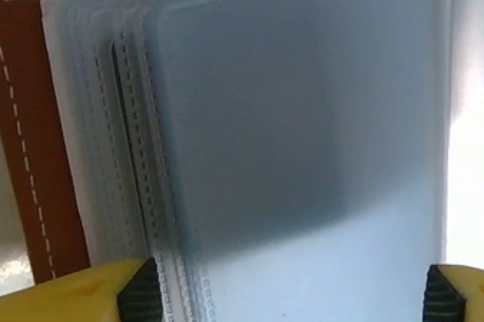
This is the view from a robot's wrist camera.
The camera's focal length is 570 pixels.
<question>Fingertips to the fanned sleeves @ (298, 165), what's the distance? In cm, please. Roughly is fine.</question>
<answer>~2 cm.</answer>
